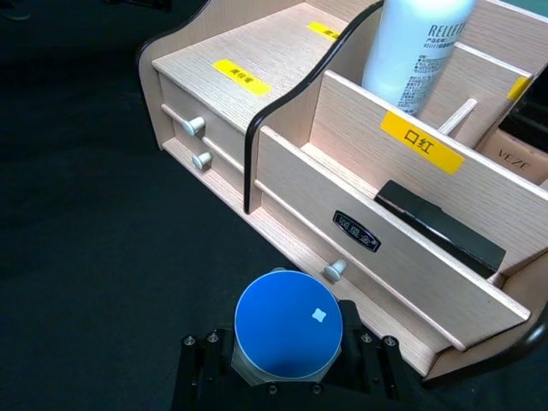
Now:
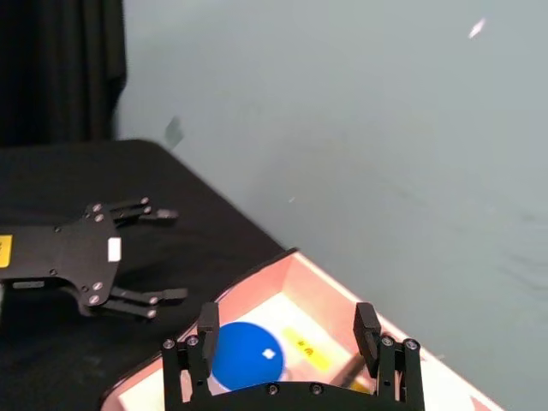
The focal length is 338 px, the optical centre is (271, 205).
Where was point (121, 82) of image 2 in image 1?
out of view
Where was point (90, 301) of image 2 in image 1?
out of view
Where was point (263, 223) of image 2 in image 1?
out of view
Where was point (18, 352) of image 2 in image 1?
[69, 91]
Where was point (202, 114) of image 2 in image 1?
out of view
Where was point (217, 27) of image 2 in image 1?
out of view
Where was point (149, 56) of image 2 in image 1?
out of view
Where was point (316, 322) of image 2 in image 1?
[344, 18]
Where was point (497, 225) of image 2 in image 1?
out of view
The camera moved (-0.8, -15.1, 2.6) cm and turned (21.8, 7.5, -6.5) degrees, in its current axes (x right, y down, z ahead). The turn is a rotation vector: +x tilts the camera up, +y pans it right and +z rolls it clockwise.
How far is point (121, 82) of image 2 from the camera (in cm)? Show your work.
Same point in image 1: out of view, so can't triangulate
Depth ≈ 83.5 cm
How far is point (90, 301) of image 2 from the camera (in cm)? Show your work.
Same point in image 1: out of view, so can't triangulate
Depth ≈ 23.9 cm
